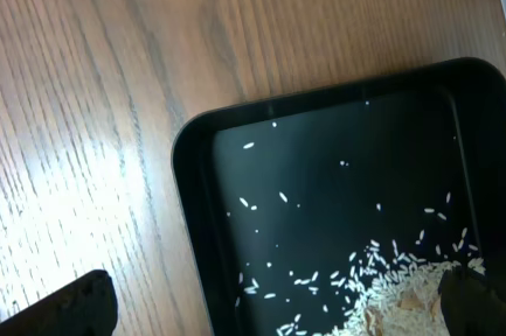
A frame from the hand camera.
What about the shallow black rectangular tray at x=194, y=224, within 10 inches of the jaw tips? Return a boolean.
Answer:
true
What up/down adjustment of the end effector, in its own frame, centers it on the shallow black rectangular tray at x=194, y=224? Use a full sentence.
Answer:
The TCP, moving up or down in the tool frame to center on the shallow black rectangular tray at x=194, y=224, needs to go 5.7 centimetres down.
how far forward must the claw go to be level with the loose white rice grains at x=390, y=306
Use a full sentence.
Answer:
The approach depth from the fingertips to the loose white rice grains at x=390, y=306 is about 10.9 centimetres.
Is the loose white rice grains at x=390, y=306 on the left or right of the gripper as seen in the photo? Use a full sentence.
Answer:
To bring the tool in line with the loose white rice grains at x=390, y=306, nudge it right.
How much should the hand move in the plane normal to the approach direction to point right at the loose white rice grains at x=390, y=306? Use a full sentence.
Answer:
Aligning the claw with the loose white rice grains at x=390, y=306 in the tool frame takes 7.6 centimetres right and 12.6 centimetres down.
